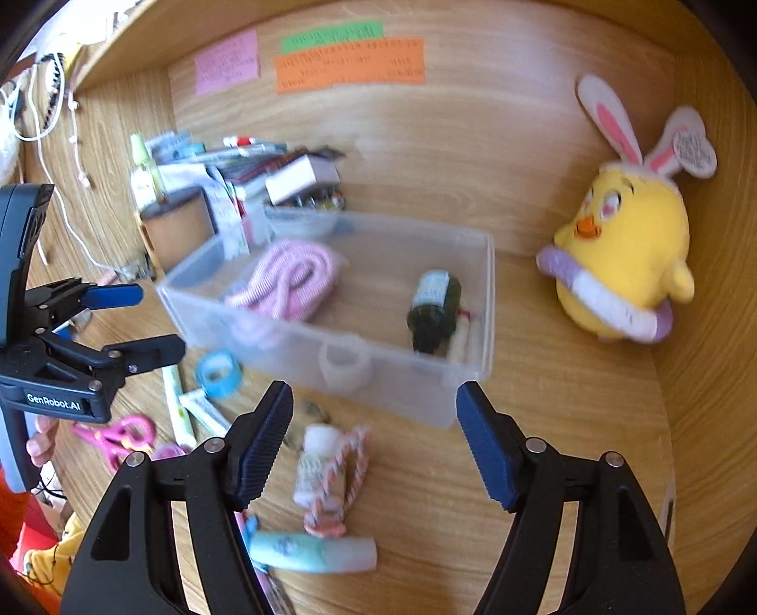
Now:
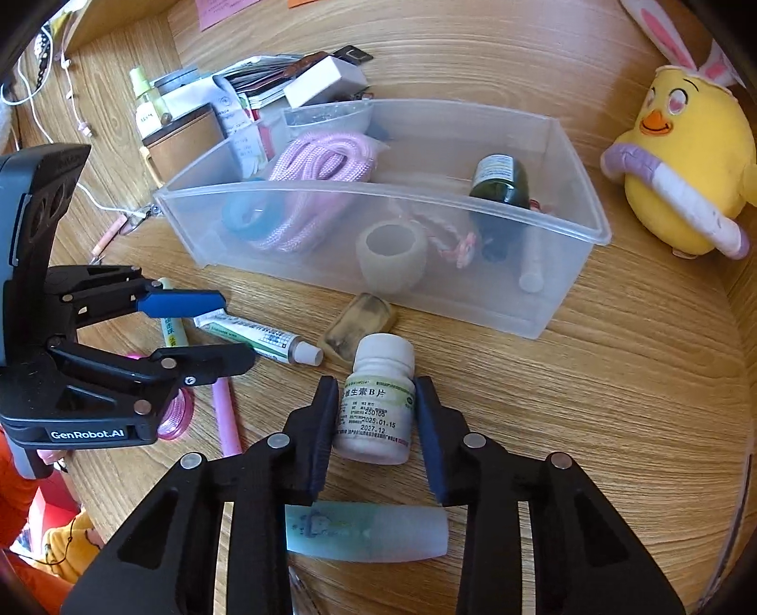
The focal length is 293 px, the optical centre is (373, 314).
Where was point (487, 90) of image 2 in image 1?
[442, 192]
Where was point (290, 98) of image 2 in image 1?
[271, 191]
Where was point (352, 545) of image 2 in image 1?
[312, 560]
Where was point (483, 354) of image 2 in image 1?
[407, 439]
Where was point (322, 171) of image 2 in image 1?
[293, 280]
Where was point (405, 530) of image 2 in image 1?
[346, 552]
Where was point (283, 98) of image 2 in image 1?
[264, 191]
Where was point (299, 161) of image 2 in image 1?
[275, 269]
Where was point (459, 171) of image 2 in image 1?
[409, 274]
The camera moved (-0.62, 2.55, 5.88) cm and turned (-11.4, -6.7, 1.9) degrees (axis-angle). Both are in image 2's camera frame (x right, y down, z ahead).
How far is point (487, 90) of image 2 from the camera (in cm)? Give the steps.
In image 1: (442, 192)
Lens distortion: too large to triangulate
Depth ~ 23.5 cm
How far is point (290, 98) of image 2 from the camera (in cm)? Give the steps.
In image 1: (271, 191)
Lens distortion: too large to triangulate
Depth ~ 25.5 cm
